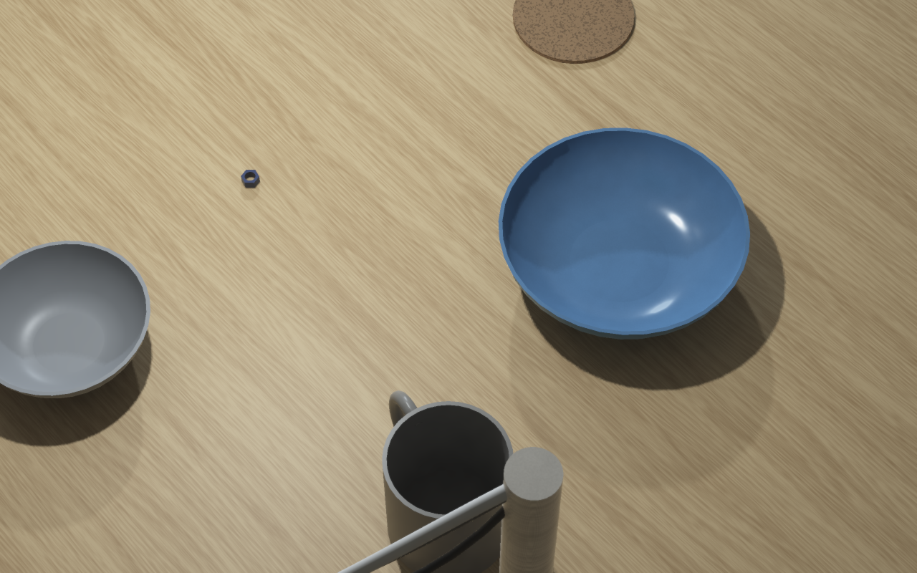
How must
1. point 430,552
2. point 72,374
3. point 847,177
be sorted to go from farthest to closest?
point 847,177 → point 72,374 → point 430,552

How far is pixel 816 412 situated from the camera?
1.31 meters

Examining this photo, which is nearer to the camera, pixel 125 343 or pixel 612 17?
pixel 125 343

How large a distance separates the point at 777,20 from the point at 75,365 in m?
0.66

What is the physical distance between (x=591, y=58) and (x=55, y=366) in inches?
20.01

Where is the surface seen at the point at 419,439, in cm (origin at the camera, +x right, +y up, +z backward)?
(-2.7, -10.6, -122.8)

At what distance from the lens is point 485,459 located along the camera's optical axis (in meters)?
1.25

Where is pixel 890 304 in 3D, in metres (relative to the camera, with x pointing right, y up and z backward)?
(0.331, -0.013, -1.360)

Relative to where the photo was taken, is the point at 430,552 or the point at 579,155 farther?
the point at 579,155

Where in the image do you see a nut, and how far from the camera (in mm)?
[248, 175], 1423 mm

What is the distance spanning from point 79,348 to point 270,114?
0.26 meters

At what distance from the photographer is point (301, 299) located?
53.65 inches

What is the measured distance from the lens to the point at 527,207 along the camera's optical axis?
4.524 ft

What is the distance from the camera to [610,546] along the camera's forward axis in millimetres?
1251

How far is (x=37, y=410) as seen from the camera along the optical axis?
1.31 m

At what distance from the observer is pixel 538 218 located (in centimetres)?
138.4

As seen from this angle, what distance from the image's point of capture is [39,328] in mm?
1344

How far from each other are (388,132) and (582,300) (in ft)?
0.74

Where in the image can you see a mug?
[442, 476]
